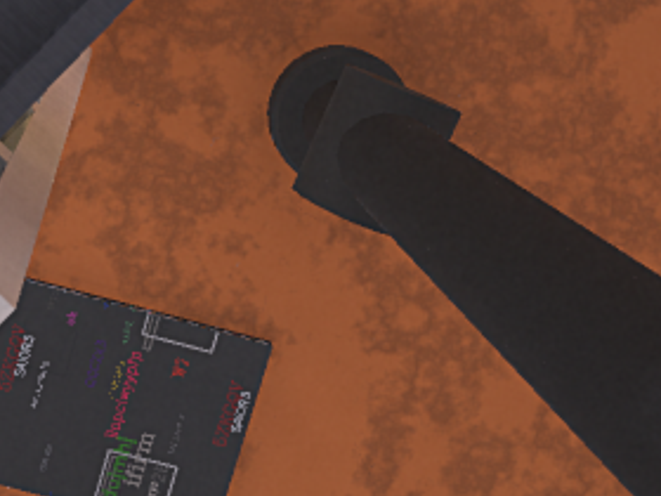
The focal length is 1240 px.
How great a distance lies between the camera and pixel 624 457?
35.0 cm

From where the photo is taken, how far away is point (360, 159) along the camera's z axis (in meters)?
0.655

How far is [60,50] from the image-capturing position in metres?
0.295

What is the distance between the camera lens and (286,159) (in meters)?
0.841

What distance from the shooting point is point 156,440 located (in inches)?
35.49

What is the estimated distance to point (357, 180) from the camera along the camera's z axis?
2.142 feet

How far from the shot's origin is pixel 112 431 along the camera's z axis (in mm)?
894

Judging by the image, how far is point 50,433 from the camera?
2.913ft

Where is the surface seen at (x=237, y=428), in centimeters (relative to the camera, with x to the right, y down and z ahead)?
(-6.9, 13.0, 90.9)

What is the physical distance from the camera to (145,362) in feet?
2.904
